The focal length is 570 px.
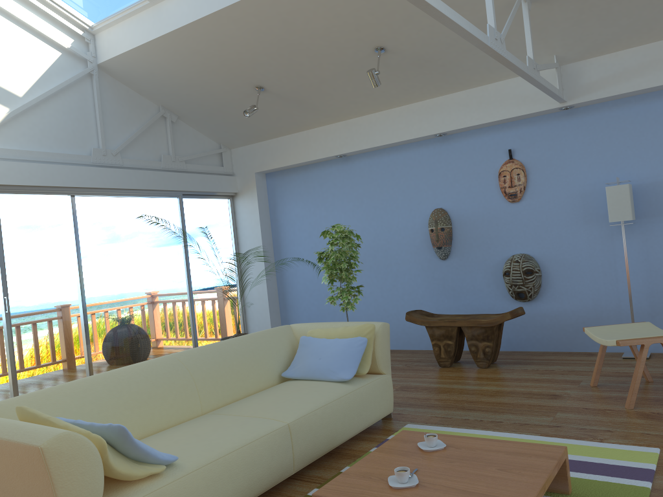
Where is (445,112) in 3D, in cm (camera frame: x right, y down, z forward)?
(111, -133, 562)

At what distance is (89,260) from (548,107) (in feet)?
14.7

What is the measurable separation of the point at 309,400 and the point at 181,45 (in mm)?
3666

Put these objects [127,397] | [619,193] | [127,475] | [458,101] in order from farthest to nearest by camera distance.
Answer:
[458,101] > [619,193] > [127,397] > [127,475]

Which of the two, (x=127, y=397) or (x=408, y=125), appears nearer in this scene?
(x=127, y=397)

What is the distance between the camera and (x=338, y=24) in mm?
4792

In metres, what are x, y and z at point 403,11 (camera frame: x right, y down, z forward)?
(0.57, -1.89, 4.57)

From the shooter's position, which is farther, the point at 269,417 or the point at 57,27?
the point at 57,27

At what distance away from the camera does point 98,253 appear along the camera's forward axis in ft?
18.3

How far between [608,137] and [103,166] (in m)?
4.75

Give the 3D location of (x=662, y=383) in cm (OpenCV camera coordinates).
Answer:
(230, 94, 400)

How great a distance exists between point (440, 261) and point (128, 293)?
10.5 feet

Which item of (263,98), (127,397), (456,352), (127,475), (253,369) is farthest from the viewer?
(263,98)

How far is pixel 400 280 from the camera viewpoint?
622 cm

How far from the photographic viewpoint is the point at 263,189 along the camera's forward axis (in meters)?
7.13

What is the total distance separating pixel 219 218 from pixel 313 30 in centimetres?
289

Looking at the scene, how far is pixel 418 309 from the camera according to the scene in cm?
612

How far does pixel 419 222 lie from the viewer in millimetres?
6056

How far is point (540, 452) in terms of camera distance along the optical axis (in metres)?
2.45

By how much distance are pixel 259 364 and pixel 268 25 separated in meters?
2.91

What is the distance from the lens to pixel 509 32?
4.67 metres

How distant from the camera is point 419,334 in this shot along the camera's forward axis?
6.13m

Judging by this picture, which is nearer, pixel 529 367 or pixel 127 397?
pixel 127 397
